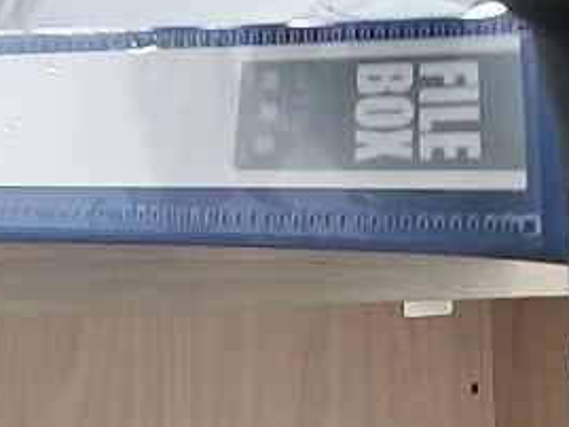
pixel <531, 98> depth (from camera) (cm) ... 9.3
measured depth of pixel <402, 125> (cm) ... 9.9
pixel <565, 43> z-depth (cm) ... 5.5
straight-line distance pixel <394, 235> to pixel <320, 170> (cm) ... 1.5
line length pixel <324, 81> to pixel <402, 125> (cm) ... 1.5
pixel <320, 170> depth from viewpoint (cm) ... 10.1
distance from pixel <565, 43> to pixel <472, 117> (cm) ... 4.1
